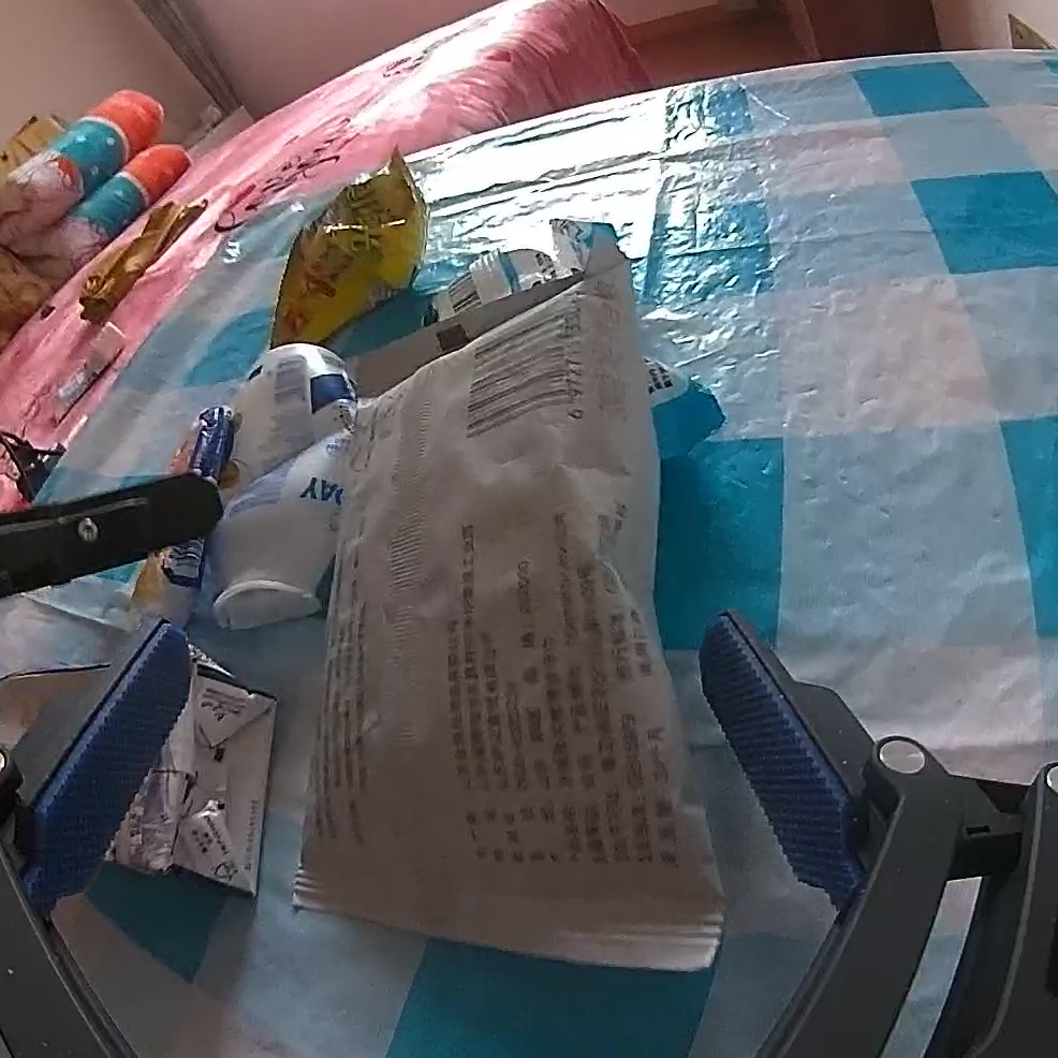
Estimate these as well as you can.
<question>Would a ruler show the yellow snack bag seen at 359,251 as wider than 20 millimeters?</question>
<answer>Yes</answer>
<question>depth of the blue-and-white checked cloth</question>
<answer>132 millimeters</answer>
